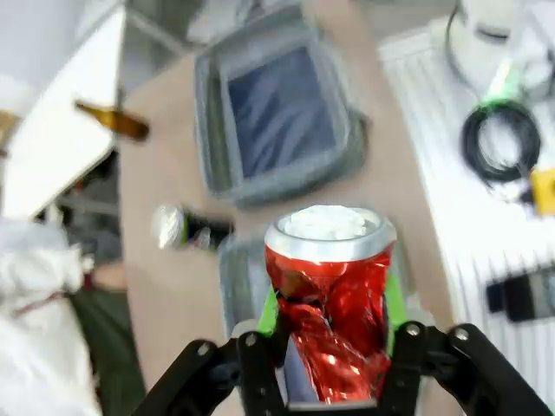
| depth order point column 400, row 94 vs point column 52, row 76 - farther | point column 52, row 76 |
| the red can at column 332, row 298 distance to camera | 4.3 inches |
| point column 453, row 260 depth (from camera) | 18.9 inches |
